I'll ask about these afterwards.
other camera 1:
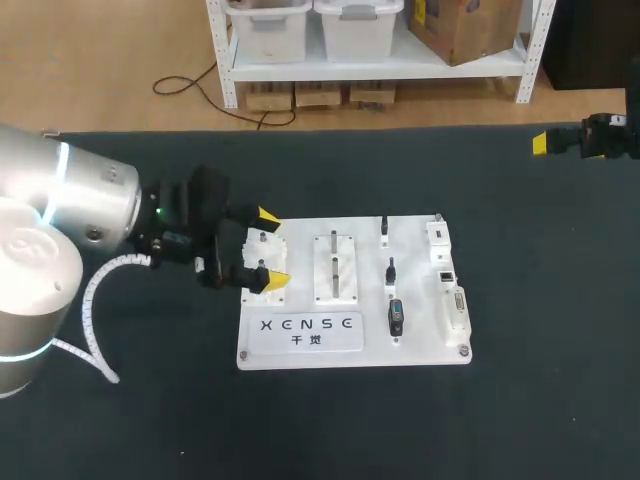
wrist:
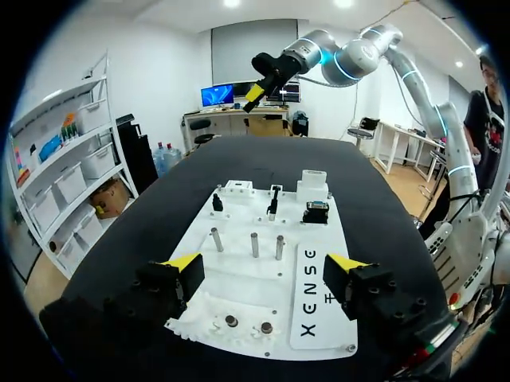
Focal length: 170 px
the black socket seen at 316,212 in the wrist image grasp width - 0.036 m.
